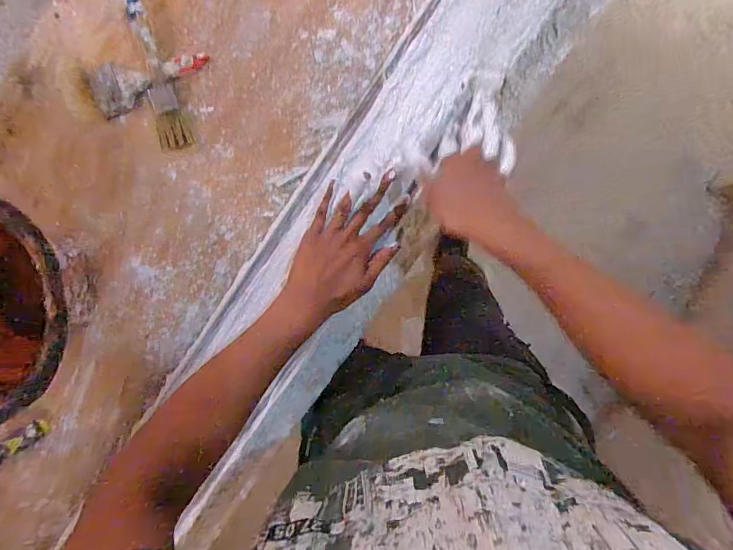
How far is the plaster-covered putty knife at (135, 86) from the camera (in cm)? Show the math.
Edge pixels: (102, 115), (207, 55)
Physical size across the view ≈ 16.1 cm
Size in pixels = sqrt((207 - 102)^2 + (115 - 55)^2) = 121 px
Focal length ≈ 430 px
Distance = focal length * physical size / size in pixels = 430 * 16.1 / 121 = 57.2 cm
